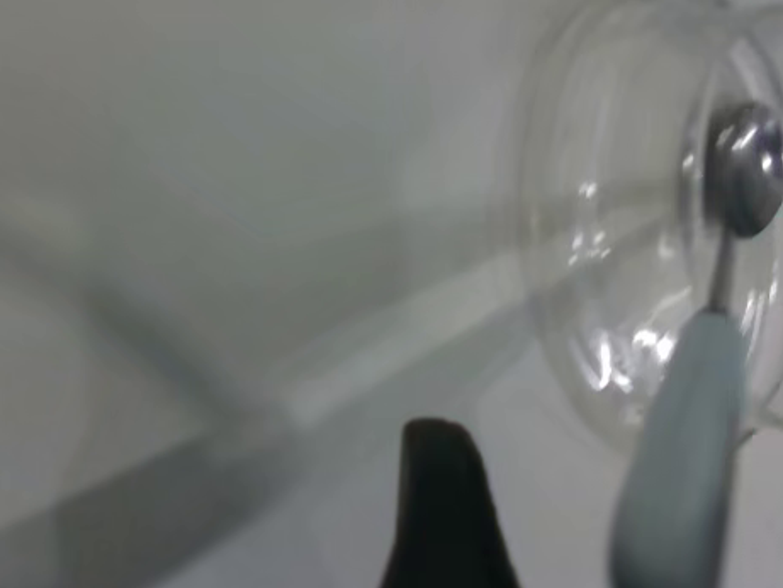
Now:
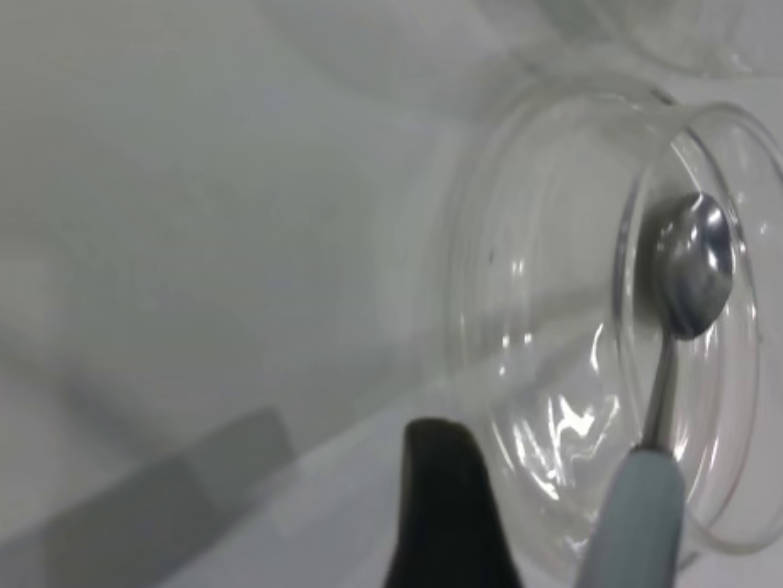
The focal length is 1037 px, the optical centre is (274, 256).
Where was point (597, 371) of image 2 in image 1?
[658, 260]
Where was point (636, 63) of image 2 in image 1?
out of view
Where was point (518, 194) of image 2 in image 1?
[589, 89]
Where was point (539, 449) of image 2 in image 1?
[603, 328]
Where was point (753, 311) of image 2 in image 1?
out of view
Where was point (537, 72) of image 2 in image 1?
out of view
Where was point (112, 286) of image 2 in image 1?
[225, 150]
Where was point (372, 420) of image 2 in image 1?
[451, 290]
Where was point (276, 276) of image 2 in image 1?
[366, 151]
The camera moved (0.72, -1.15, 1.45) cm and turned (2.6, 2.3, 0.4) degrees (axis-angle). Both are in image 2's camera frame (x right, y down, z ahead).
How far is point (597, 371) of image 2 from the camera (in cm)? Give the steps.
Same point in image 1: (658, 260)
Lens distortion: small
With the camera's turn undone = (658, 260) rotated by (-2.6, -2.3, -0.4) degrees = (612, 304)
Shift in y = 304 − 371 = -67 px
Pixels from centre = 304 − 256 = 48 px
Depth = (focal length × move down − pixels from centre × move ahead) ÷ shift = (1037 × (-1.15) − 48 × 1.45) ÷ (-67) = (-1192.55 − 69.6) ÷ (-67) = -1262.15 ÷ (-67) = 18.8 cm
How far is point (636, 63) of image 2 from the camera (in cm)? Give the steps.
Same point in image 1: out of view, so can't triangulate
Estimated depth ≈ 20.9 cm
